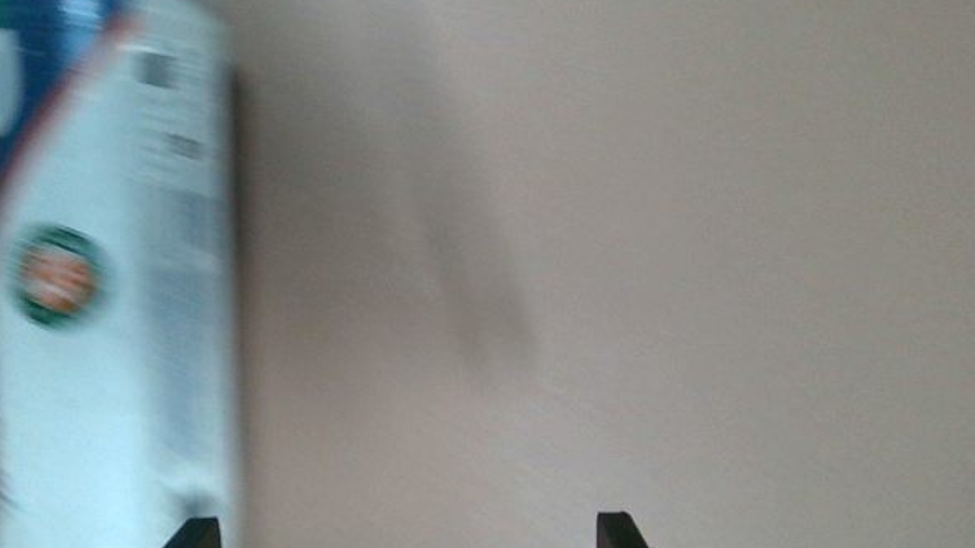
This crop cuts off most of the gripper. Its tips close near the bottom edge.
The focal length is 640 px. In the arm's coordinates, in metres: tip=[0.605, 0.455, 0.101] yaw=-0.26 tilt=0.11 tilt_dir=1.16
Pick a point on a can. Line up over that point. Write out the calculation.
Can: at (106, 292)
Where the gripper would land: (420, 435)
Offset right in the image ≈ -0.092 m
Offset up in the image ≈ 0.061 m
Image right, in the arm's axes = (cos(yaw), sin(yaw)) = (cos(-0.26), sin(-0.26)) = (0.966, -0.257)
Image up, in the arm's axes = (-sin(yaw), cos(yaw)) = (0.257, 0.966)
Move = offset right · image right + offset up · image up = -0.092 · (0.966, -0.257) + 0.061 · (0.257, 0.966) = (-0.073, 0.083) m
New position = tip + move = (0.605, 0.455) + (-0.073, 0.083) = (0.532, 0.538) m
Distance to move = √((-0.073)² + 0.083²) = 0.111 m
Lined up already (within 0.02 m)? 0.111 ≥ 0.02, so no
